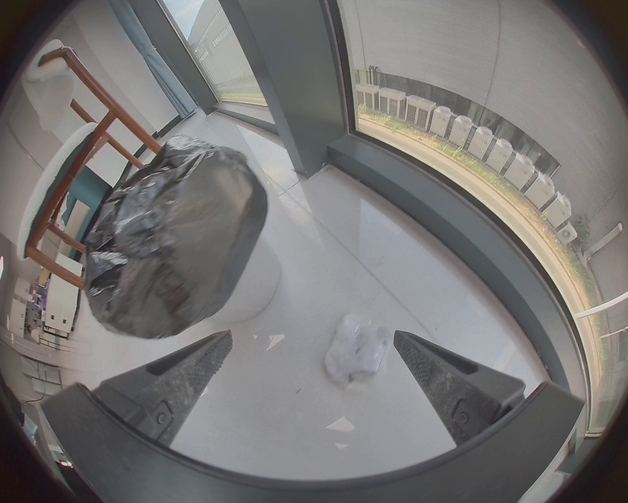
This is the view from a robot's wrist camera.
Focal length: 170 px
A straight line from the surface at x=417, y=218 to the surface at x=197, y=327 would be 20.2 inches long.
A straight line from the surface at x=235, y=181 to the surface at x=325, y=394 would be 12.2 inches long.
A straight line from the surface at x=387, y=228 to the surface at x=218, y=327 would be 15.6 inches long.
